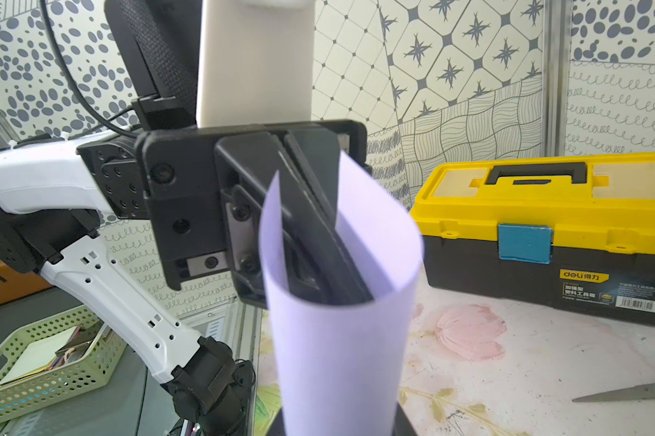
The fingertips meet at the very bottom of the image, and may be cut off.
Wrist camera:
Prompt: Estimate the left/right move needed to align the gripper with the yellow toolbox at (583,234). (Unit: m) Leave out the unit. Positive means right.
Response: 0.312

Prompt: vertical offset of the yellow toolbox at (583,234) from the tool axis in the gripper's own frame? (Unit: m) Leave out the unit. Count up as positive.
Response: -0.092

